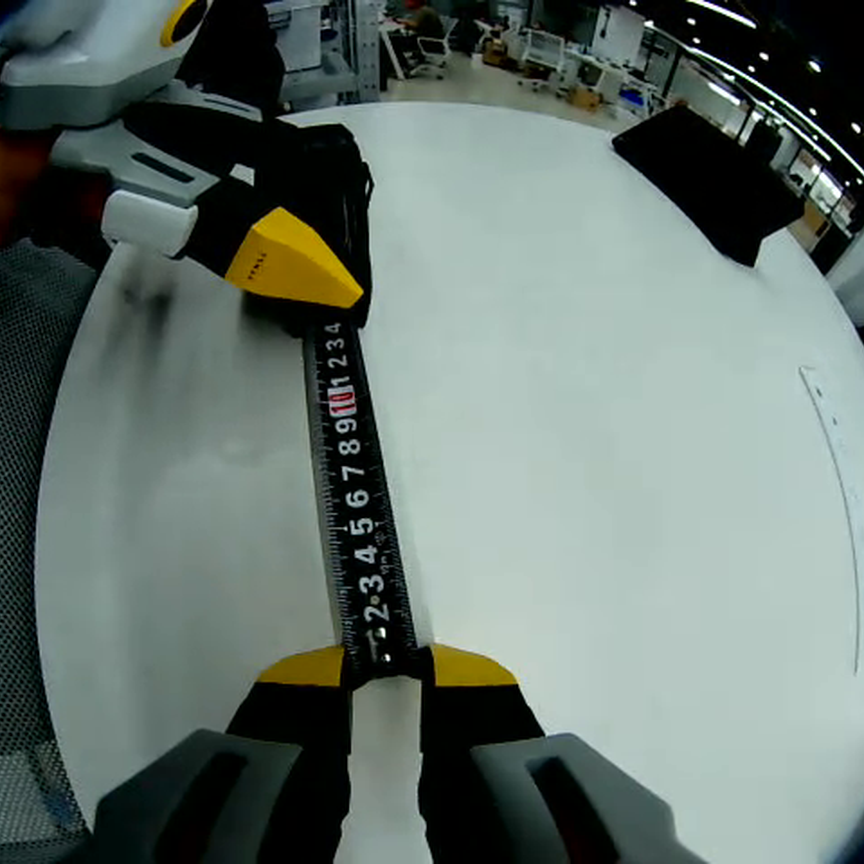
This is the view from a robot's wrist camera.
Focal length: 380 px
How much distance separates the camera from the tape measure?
~12.3 centimeters
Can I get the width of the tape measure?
~2.4 centimeters
